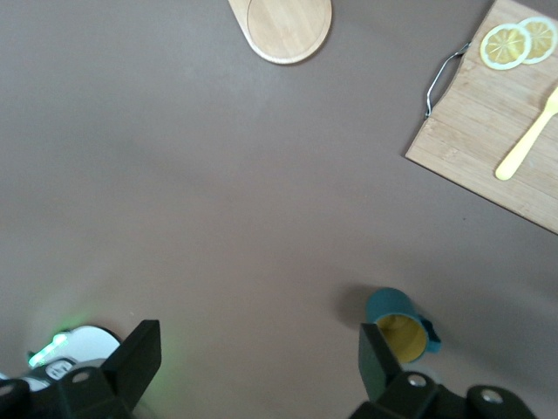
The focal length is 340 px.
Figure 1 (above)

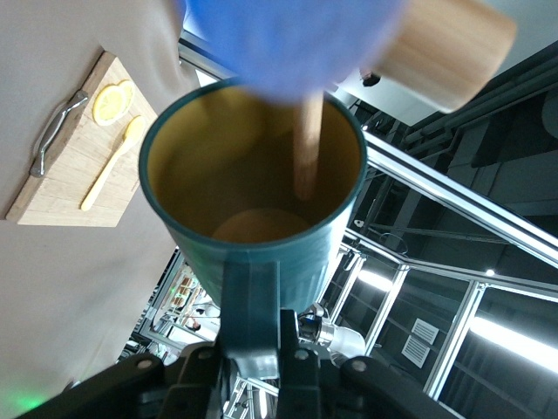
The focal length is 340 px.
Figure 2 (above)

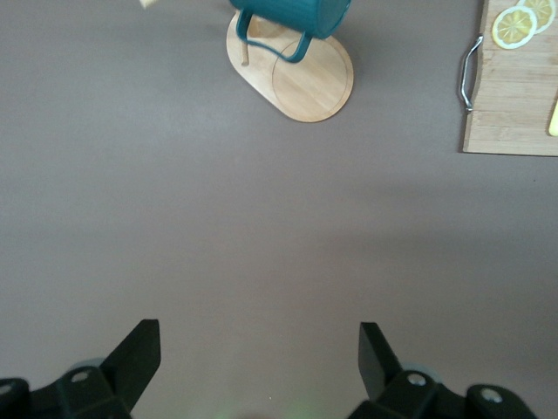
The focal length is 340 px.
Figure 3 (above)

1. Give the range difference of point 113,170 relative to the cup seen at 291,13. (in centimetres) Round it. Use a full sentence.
How much farther point 113,170 is than the cup seen at 291,13 from the camera: 30 centimetres.
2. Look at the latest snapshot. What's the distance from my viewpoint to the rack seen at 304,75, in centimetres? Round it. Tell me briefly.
The depth of the rack seen at 304,75 is 53 centimetres.
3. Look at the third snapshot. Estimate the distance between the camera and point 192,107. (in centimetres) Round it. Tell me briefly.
In camera coordinates, point 192,107 has a depth of 56 centimetres.
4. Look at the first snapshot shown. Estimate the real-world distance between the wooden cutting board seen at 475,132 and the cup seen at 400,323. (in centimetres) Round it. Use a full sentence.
A straight line from the wooden cutting board seen at 475,132 to the cup seen at 400,323 would be 31 centimetres long.
